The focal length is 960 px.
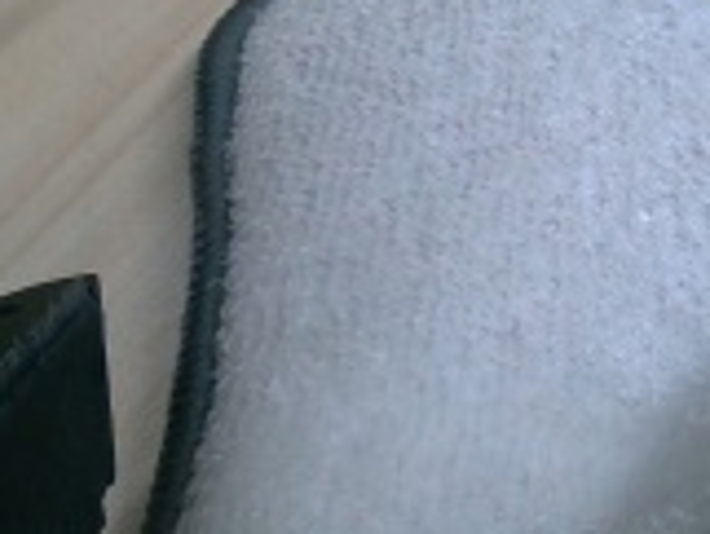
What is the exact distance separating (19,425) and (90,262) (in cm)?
6.0

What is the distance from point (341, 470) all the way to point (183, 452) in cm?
1.7

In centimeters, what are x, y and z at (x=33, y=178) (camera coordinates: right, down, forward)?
(-4.5, -1.2, 13.6)

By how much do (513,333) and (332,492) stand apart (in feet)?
0.082

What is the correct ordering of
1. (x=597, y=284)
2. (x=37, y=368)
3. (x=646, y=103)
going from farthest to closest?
(x=646, y=103)
(x=597, y=284)
(x=37, y=368)

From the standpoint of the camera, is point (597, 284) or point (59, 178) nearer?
point (597, 284)

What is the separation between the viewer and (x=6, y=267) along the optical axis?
0.130m

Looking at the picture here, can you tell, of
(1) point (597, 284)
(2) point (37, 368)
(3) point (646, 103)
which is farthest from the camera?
(3) point (646, 103)

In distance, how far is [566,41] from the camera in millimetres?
131

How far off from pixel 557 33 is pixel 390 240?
4.6cm

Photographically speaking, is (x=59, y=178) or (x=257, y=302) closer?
(x=257, y=302)

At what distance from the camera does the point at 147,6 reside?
0.497 feet

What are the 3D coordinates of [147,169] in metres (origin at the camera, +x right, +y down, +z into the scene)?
(-0.029, -0.014, 0.139)

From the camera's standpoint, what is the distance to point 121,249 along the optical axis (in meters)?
0.133

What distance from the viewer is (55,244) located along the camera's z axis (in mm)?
132

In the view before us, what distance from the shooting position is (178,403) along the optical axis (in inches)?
4.03

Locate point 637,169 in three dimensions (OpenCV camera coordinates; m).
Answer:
(0.034, -0.012, 0.115)

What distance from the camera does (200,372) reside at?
102mm

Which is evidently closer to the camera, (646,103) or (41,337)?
(41,337)

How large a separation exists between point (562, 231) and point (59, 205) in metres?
0.070

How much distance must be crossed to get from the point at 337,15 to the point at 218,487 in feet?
0.230

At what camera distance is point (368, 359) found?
0.099 metres

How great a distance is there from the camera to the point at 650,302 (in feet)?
0.334
